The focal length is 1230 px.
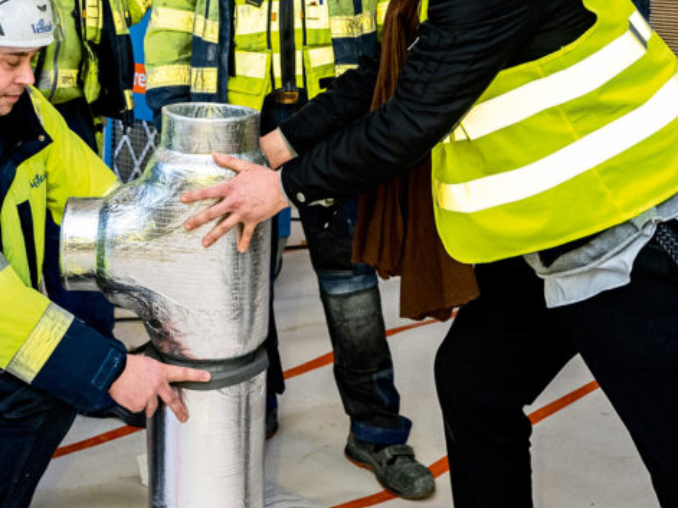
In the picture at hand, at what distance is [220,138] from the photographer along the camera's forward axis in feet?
7.55

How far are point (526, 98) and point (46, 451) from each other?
120cm

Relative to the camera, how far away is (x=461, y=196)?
225cm

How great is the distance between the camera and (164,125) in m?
2.33

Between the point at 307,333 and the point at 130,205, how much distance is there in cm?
246

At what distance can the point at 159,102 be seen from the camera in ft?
11.2

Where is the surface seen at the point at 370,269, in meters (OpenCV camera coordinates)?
(0.09, 0.04, 3.38)

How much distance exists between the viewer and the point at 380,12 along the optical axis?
10.7 ft

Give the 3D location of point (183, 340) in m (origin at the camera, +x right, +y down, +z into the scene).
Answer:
(-0.30, 0.17, 2.35)

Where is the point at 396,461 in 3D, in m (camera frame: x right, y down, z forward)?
(0.15, 0.55, 3.32)

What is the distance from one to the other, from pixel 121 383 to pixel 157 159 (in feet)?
1.40

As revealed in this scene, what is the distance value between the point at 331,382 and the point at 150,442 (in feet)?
5.64

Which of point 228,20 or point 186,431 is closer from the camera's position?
point 186,431

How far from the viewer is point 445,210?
2.29 meters

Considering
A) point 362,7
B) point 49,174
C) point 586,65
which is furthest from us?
point 362,7

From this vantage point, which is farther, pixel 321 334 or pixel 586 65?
pixel 321 334

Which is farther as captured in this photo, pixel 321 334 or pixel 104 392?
pixel 321 334

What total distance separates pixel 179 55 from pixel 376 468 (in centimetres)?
127

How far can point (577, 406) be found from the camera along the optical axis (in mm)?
4042

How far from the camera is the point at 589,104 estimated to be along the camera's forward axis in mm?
2112

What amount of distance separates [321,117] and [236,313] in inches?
19.3

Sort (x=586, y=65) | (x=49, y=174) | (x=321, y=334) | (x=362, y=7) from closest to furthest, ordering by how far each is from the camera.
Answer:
(x=586, y=65) → (x=49, y=174) → (x=362, y=7) → (x=321, y=334)

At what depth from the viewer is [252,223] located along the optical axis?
7.46 ft
